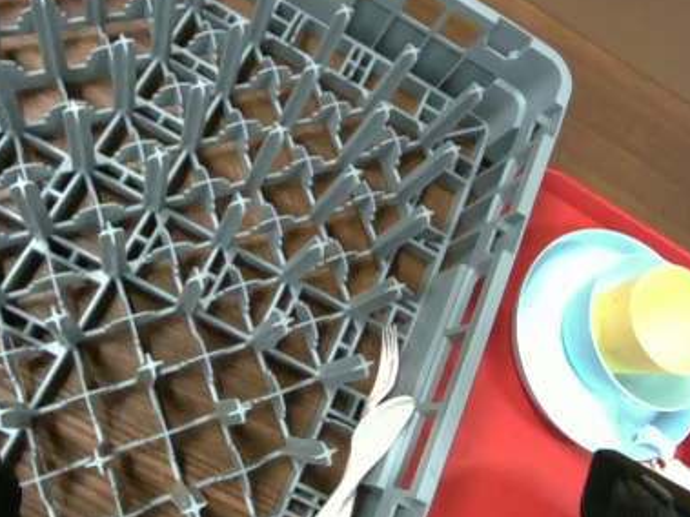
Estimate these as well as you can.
**If the image centre were the origin and the x-axis pointed left, would the yellow cup's x value be positive or negative?**
negative

**Which side should I shove the yellow cup from, right or left, so it slides out of the frame across the closer side edge?**
left

